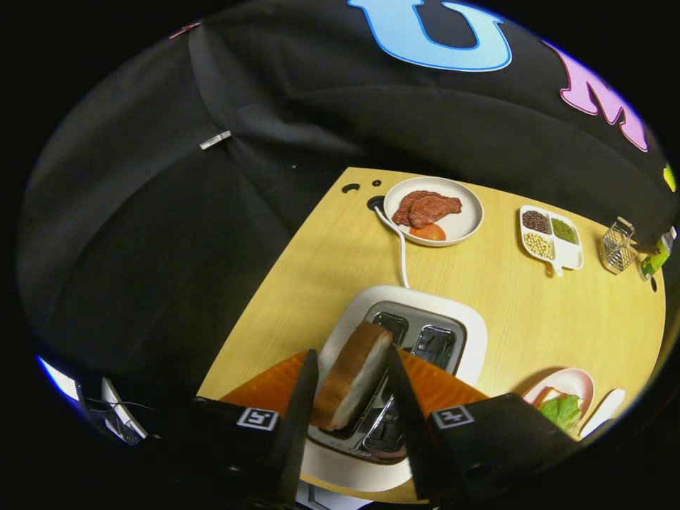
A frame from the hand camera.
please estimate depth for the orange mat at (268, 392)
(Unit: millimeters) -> 87 mm.
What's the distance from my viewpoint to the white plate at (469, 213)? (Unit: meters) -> 0.416 m.
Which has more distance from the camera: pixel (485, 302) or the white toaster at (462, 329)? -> Pixel (485, 302).
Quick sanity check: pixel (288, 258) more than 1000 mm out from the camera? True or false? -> False.
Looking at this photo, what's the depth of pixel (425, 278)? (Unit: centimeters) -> 36.1 cm.
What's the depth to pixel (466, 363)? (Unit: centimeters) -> 12.9 cm.
